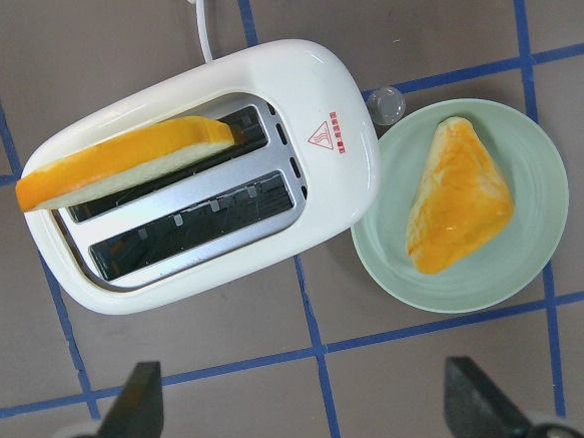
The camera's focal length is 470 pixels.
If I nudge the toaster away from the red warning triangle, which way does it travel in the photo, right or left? Left.
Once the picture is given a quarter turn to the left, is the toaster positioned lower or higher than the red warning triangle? Lower.
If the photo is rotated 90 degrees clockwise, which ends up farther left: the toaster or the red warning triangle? The toaster.
